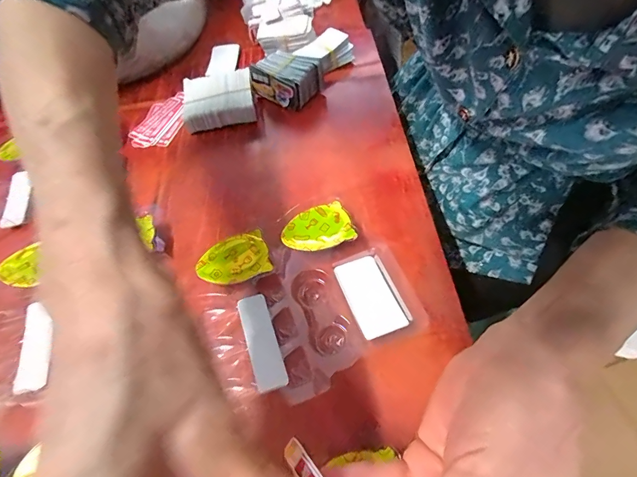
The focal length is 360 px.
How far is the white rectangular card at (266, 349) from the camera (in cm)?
23.6
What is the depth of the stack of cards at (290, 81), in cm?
36.5
